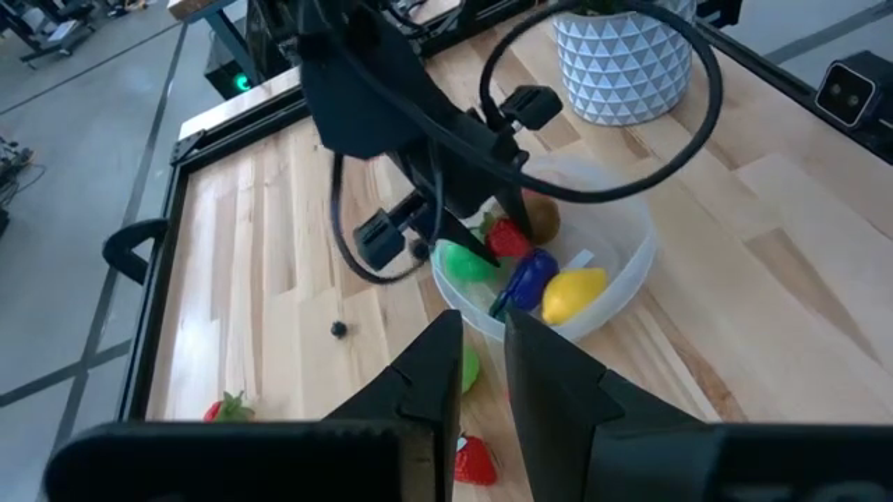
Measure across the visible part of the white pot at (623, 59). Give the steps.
True span ≈ 12.3 cm
Edge pixels: (561, 69), (689, 69)
Span in pixels = 689 - 561 = 128 px
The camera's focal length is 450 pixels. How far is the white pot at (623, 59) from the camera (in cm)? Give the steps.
Depth = focal length · true span / span in pixels = 450 · 12.3 / 128 = 43.2 cm
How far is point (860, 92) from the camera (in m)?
0.358
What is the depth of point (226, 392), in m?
0.437
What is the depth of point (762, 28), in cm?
171.8
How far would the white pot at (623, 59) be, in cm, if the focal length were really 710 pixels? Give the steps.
Depth = focal length · true span / span in pixels = 710 · 12.3 / 128 = 68.2 cm
